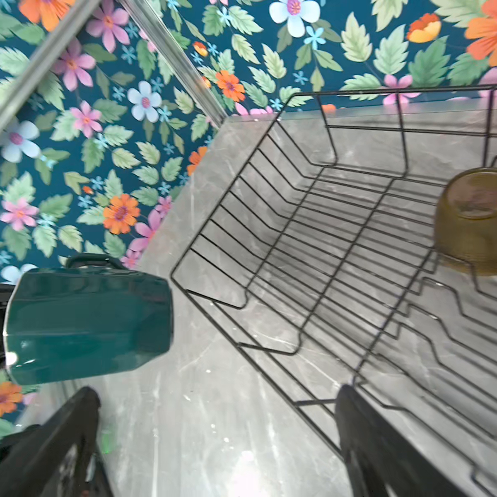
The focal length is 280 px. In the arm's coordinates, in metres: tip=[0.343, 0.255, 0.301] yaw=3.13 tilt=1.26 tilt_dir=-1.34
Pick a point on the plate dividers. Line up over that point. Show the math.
Plate dividers: at (448, 325)
Where the gripper would land: (388, 460)
Gap right in the image ≈ 0.098 m
Gap up in the image ≈ 0.100 m
Image right, in the arm's axes = (cos(yaw), sin(yaw)) = (cos(3.13), sin(3.13)) = (-1.000, 0.012)
Image up, in the arm's axes = (-sin(yaw), cos(yaw)) = (-0.012, -1.000)
Move = gap right · image right + gap up · image up = 0.098 · (-1.000, 0.012) + 0.100 · (-0.012, -1.000) = (-0.099, -0.099) m
Goal = tip + move = (0.343, 0.255) + (-0.099, -0.099) = (0.244, 0.156) m
Length of the move = √((-0.099)² + (-0.099)²) = 0.140 m
Lined up before moving (within 0.02 m)? 0.140 ≥ 0.02, so no
